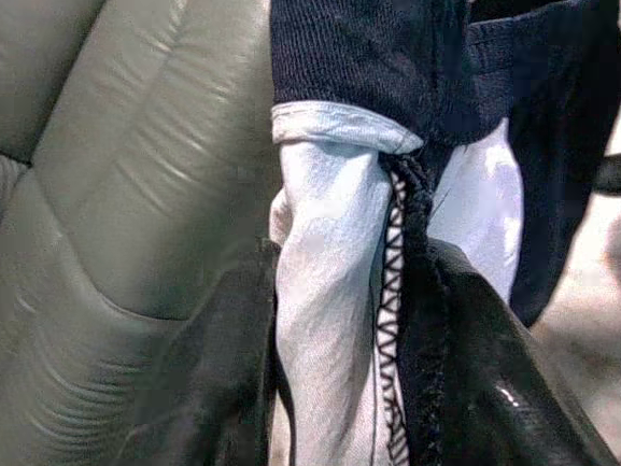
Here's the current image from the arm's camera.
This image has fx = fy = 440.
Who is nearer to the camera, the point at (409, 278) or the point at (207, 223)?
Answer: The point at (409, 278)
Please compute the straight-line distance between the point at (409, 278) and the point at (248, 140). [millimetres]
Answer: 563 mm
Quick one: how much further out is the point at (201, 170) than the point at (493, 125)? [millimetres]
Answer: 480 mm
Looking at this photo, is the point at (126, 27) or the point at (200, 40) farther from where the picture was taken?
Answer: The point at (126, 27)
